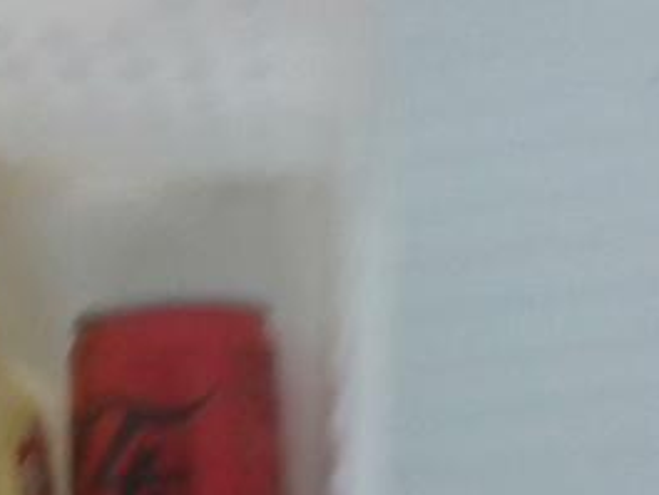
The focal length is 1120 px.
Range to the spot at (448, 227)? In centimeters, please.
35.1

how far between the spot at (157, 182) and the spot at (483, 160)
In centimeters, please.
10.3

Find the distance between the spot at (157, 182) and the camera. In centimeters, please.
32.8

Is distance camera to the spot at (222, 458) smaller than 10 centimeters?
no

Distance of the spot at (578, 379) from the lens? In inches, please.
13.2

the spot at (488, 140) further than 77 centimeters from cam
no

